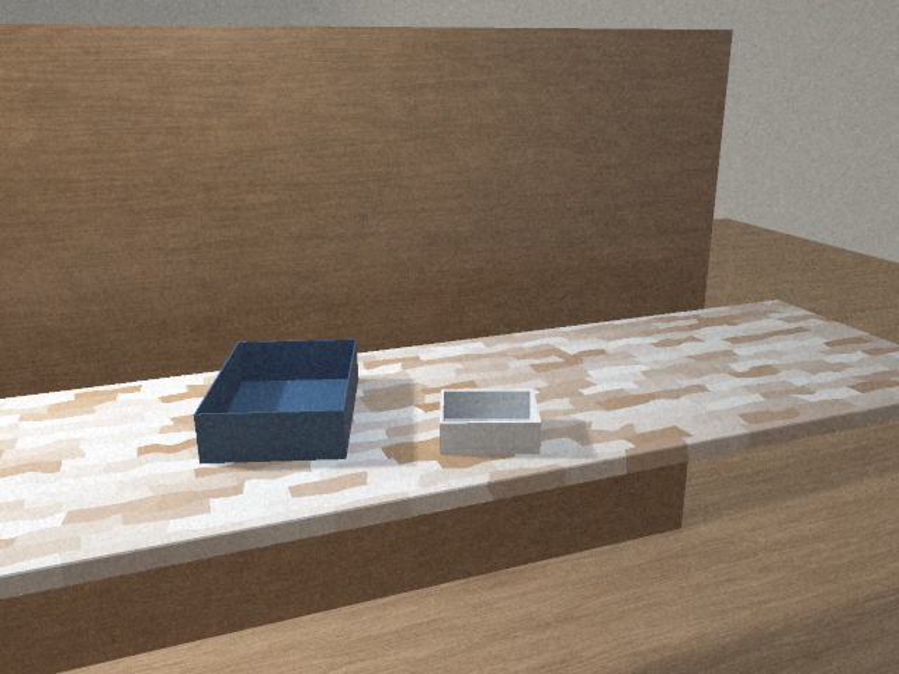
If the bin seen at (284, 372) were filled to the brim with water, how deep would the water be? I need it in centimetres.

7.2 centimetres.

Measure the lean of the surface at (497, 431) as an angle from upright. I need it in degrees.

0 degrees.

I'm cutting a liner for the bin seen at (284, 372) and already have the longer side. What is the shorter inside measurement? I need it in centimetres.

19.7 centimetres.

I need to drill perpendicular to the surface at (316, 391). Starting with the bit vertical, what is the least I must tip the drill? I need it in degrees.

0 degrees.

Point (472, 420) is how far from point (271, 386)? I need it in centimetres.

36.7 centimetres.

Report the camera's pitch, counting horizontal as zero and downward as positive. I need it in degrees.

19 degrees.

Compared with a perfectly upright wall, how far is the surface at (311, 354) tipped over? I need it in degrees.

0 degrees.

